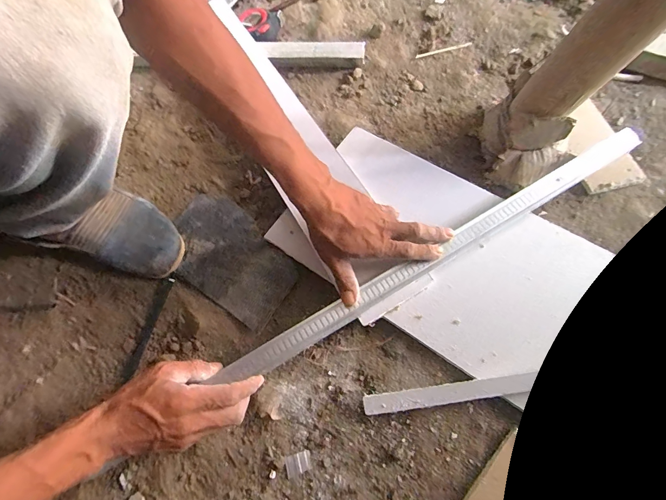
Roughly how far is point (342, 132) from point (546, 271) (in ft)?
1.131

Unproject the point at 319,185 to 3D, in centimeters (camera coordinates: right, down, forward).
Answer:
(-1.3, -6.3, 34.2)

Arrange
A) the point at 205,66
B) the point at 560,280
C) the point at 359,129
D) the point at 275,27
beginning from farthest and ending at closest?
the point at 275,27
the point at 359,129
the point at 560,280
the point at 205,66

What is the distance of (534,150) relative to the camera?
18.51 inches

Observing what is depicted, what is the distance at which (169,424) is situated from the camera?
31.5cm

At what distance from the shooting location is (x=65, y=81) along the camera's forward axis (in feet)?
0.545

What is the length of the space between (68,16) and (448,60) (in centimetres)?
60.5

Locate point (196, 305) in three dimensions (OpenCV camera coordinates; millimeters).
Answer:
(-176, 71, 450)

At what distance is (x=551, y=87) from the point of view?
41.0cm

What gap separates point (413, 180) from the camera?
475 mm

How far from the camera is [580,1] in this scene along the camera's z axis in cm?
66.0

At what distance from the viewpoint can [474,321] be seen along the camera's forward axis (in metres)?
0.406

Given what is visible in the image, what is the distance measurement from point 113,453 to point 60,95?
0.990 ft

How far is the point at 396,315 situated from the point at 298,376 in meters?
0.135

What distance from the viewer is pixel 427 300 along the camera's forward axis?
1.353ft

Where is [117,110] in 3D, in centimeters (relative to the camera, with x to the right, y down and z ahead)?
(-13.1, -8.5, 21.2)

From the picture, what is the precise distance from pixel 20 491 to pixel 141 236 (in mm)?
278

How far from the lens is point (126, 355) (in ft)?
1.429

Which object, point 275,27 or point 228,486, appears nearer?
point 228,486

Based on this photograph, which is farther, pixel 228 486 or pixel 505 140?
pixel 505 140

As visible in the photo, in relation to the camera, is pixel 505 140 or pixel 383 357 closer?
pixel 383 357

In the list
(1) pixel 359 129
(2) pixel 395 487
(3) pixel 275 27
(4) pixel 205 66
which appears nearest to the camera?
(4) pixel 205 66

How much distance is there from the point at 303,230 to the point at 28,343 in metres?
0.379
